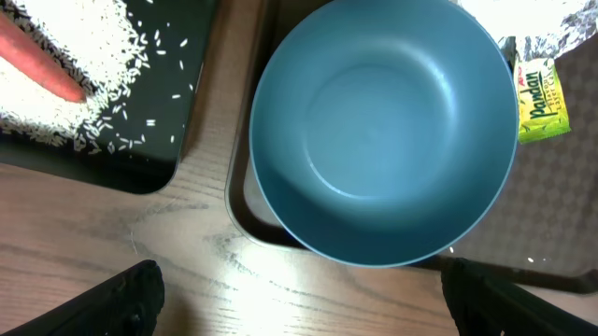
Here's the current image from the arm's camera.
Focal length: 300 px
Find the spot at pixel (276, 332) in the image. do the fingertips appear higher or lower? The fingertips are higher in the image.
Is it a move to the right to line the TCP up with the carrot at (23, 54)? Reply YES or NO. NO
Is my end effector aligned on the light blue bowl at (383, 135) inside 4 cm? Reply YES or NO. NO
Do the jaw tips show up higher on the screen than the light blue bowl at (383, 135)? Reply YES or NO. NO.
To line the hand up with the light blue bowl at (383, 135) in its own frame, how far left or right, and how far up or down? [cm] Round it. Go 7 cm right and 2 cm down.
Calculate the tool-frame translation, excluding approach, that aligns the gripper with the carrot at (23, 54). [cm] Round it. You'd move 19 cm left and 5 cm up.
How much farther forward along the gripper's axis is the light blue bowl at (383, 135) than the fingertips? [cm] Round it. Approximately 19 cm.
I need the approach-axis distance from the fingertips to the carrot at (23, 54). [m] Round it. 0.15 m or so.
